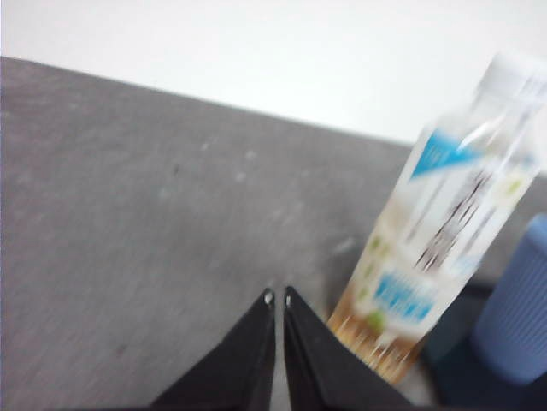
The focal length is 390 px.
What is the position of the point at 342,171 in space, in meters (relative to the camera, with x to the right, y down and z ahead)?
(0.091, -0.050, 0.565)

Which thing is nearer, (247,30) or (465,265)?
(465,265)

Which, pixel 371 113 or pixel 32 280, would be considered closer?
pixel 32 280

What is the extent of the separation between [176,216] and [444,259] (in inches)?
9.81

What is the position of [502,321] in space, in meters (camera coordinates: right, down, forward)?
(0.177, 0.092, 0.310)

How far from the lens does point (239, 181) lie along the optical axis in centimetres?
46.6

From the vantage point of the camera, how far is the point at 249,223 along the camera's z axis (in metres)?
0.394

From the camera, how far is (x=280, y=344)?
276 mm

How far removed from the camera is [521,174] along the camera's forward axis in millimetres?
189

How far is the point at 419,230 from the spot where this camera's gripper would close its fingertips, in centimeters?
12.0

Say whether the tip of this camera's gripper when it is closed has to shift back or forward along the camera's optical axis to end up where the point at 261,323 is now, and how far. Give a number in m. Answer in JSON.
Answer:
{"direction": "back", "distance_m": 0.027}

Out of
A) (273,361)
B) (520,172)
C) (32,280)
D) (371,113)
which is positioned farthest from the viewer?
(371,113)

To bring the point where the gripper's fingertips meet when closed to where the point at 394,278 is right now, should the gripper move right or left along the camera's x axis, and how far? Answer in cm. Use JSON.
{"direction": "right", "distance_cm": 6.7}

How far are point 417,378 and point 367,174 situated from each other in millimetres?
349

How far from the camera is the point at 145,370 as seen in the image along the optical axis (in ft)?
0.771

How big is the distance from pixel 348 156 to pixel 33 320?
0.487 meters

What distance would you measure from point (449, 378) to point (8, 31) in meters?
0.761

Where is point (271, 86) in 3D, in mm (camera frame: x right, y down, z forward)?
(-16, -217, 703)

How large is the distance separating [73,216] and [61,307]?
10.6 centimetres

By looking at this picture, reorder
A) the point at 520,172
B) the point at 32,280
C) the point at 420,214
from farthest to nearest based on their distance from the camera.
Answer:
the point at 32,280
the point at 420,214
the point at 520,172

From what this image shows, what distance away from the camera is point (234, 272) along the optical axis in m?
0.327

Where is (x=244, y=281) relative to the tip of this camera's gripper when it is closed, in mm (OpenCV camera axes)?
(-31, 32, 197)

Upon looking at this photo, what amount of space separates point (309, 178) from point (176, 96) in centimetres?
30.5

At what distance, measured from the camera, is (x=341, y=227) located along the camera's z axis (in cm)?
43.2

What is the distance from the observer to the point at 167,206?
1.257ft

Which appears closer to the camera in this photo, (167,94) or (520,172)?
(520,172)

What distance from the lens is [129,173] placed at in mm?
418
